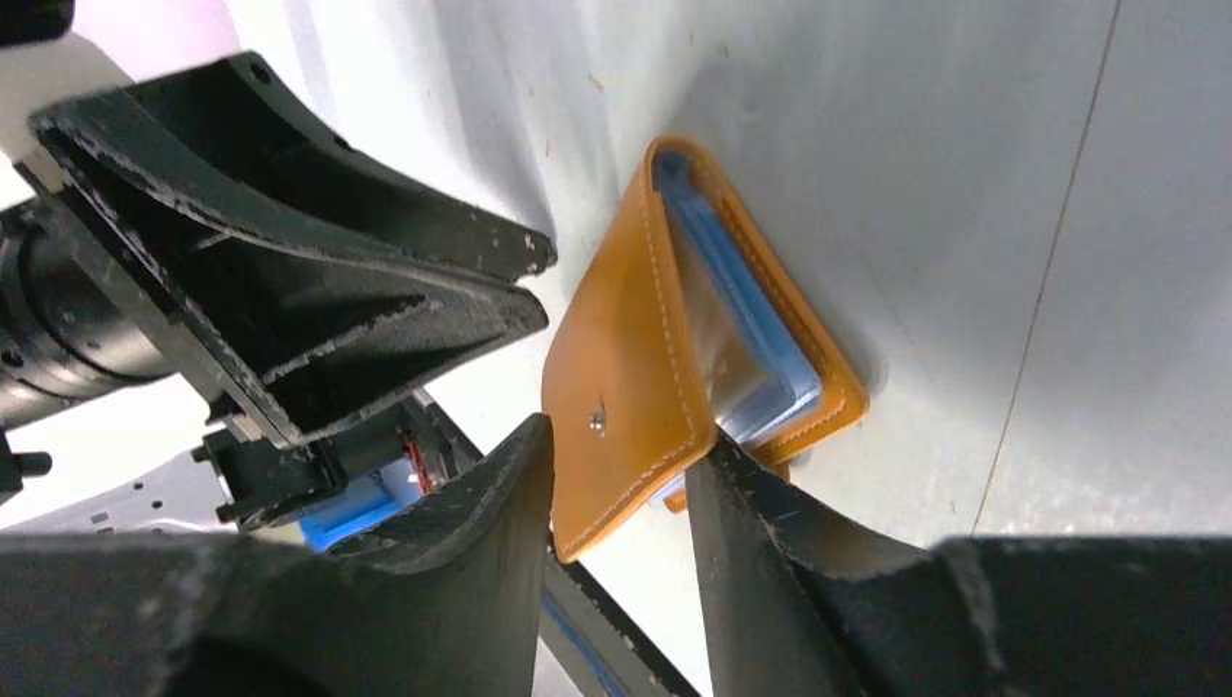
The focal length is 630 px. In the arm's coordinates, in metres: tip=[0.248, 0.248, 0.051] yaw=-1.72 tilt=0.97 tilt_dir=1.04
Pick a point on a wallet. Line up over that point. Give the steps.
Wallet: at (644, 352)
Spot straight below the gripper: (618, 423)
Offset right in the image ≈ 0.004 m
Offset up in the image ≈ 0.021 m
Image right, in the arm's axes = (cos(yaw), sin(yaw)) = (cos(-1.72), sin(-1.72)) = (-0.149, -0.989)
Image up, in the arm's axes = (-sin(yaw), cos(yaw)) = (0.989, -0.149)
Move = offset right × image right + offset up × image up = 0.004 × (-0.149, -0.989) + 0.021 × (0.989, -0.149) = (0.020, -0.007) m
Target = tip + move = (0.248, 0.248) + (0.020, -0.007) = (0.268, 0.241) m
Length of the move = √(0.020² + (-0.007)²) = 0.021 m
Lined up already (within 0.02 m)? 0.021 ≥ 0.02, so no
